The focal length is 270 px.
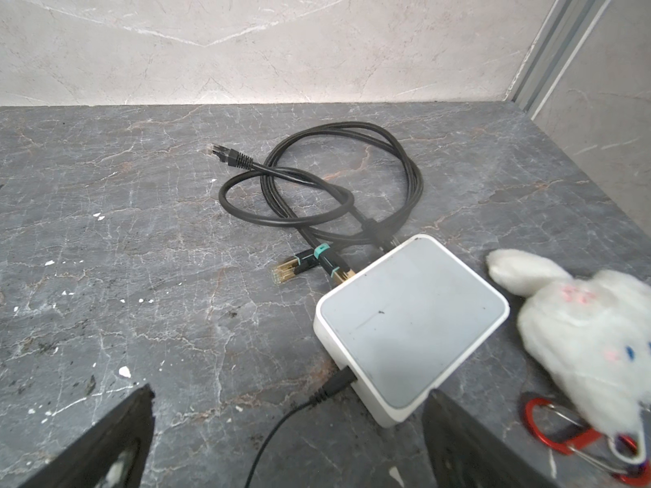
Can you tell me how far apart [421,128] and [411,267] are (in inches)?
8.80

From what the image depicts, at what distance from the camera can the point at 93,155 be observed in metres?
0.282

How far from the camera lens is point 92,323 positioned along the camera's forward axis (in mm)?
169

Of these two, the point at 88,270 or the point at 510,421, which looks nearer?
the point at 510,421

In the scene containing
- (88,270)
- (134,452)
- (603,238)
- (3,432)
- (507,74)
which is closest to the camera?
(134,452)

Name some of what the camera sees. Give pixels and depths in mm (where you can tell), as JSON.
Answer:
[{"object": "red carabiner", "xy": [548, 421], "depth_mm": 163}, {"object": "thin black lead", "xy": [330, 387], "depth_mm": 146}, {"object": "white bunny plush", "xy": [599, 342], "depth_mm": 153}, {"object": "coiled black cable", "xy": [337, 169]}, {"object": "white switch", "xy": [412, 326], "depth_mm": 165}]

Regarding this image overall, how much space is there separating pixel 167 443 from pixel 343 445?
0.094m

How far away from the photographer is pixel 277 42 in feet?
1.191

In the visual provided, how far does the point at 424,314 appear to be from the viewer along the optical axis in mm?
170

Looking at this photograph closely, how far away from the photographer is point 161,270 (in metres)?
0.200

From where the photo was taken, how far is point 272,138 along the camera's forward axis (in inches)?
12.70

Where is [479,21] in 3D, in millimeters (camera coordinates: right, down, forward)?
(190, -264, 376)

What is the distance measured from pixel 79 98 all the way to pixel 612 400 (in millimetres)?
629

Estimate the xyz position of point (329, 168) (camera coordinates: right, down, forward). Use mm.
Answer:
(1, -75, 294)

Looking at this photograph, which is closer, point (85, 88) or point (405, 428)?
point (405, 428)

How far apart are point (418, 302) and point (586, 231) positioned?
0.186 meters

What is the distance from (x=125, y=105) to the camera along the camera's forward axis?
356 mm

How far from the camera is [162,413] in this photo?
144 millimetres
